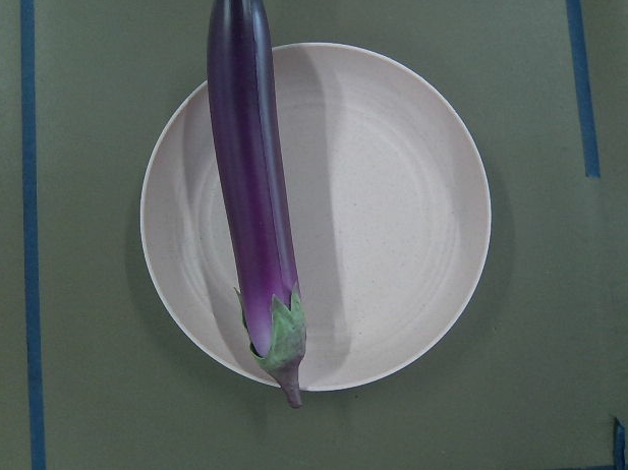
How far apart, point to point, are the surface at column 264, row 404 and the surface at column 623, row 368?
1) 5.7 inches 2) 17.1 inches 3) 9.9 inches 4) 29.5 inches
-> 3)
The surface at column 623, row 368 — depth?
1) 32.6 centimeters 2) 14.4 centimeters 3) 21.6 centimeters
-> 1)
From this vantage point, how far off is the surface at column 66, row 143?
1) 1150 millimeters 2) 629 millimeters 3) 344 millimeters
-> 3)
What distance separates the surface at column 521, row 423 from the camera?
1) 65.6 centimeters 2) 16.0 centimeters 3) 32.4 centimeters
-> 3)
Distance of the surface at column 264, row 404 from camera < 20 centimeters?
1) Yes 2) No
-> 2)
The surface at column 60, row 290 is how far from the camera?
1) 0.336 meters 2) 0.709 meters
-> 1)
